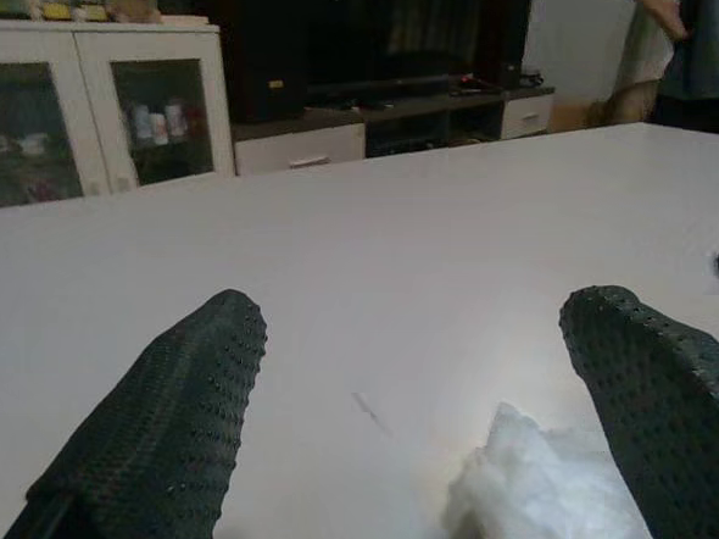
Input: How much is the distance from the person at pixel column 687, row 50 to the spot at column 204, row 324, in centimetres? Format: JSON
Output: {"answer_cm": 136.5}
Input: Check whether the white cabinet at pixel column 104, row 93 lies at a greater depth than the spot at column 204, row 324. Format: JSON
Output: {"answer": true}
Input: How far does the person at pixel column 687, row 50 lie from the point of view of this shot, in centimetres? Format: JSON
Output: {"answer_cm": 109.4}
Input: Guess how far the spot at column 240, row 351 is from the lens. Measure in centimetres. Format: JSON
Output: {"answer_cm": 9.1}
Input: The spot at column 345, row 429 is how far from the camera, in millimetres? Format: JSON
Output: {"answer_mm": 219}
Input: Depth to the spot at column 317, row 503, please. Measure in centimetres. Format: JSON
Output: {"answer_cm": 18.6}
